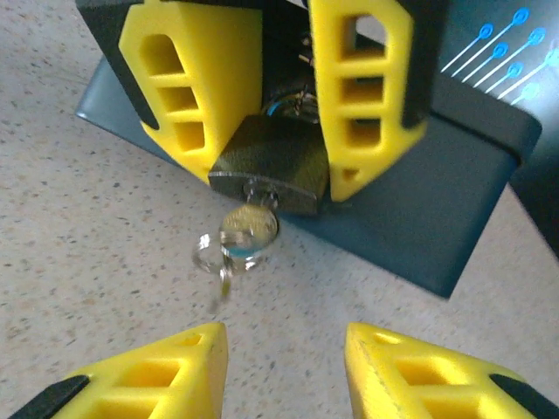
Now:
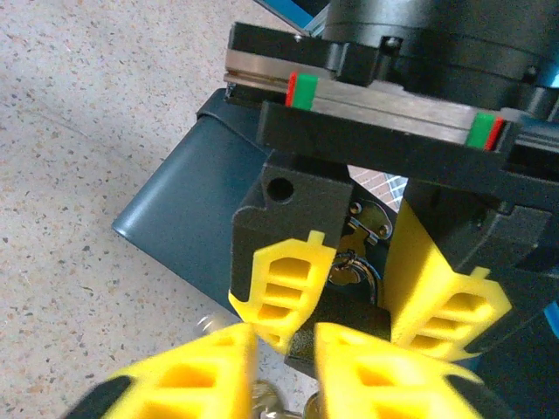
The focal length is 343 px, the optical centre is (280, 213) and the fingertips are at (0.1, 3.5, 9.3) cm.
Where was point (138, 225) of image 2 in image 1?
[95, 105]
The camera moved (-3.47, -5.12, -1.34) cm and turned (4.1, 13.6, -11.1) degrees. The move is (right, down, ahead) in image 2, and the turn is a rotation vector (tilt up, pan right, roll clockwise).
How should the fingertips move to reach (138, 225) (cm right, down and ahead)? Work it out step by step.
Same point in image 1: (95, 105)
Lens distortion: small
Corrected for the turn = (95, 105) rotated by (-4.1, -13.6, 11.1) degrees = (7, 69)
Parallax in y = 69 - 225 = -156 px
Pixels from centre = 69 - 213 = -144 px
Depth = (focal length × move down - pixels from centre × move ahead) / parallax = (343 × (-5.12) - (-144) × (-1.34)) / (-156) = (-1756.16 - 192.96) / (-156) = -1949.12 / (-156) = 12.5 cm
Right of the camera = (x - centre x) × depth / focal length = (138 - 280) × 12.5 / 343 = -5.2 cm
Down from the camera = (y - centre y) × depth / focal length = (225 - 213) × 12.5 / 343 = 0.4 cm
Offset = (right, down, depth) - fingertips = (-5.2, 0.4, 12.5) - (0.1, 3.5, 9.3) = (-5.3, -3.1, 3.2) cm
Between the fingers? no
